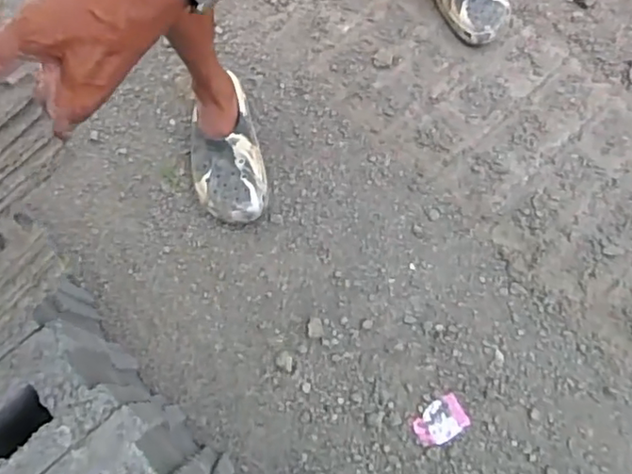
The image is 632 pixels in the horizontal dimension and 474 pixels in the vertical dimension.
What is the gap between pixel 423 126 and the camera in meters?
1.034

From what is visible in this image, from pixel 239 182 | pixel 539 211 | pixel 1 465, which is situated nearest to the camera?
pixel 1 465

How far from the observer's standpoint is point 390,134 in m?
1.025

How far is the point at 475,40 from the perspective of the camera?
3.511 ft

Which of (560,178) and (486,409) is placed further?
(560,178)

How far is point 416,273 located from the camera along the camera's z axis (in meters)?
0.963

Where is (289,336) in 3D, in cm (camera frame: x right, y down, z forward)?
(-4.4, 14.8, 92.6)

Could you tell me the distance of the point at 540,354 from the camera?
959 mm

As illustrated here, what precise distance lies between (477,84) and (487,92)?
24 millimetres

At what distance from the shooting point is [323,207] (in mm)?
975

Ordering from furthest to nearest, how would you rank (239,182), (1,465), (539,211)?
(539,211), (239,182), (1,465)

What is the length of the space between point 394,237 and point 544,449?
0.366m

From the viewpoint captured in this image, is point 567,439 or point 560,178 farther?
point 560,178

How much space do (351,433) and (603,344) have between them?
0.406 metres

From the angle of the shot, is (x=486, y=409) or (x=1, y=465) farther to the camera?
(x=486, y=409)

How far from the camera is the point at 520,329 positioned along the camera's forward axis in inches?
37.90

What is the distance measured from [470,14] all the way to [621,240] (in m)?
0.450

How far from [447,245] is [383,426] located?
294 millimetres

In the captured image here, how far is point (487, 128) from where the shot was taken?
1048mm

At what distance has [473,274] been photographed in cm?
97.4

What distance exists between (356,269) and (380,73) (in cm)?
35.4

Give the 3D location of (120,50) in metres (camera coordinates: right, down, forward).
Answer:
(-0.116, -0.110, 0.331)

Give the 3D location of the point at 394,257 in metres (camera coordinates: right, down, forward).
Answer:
(0.121, 0.028, 0.969)
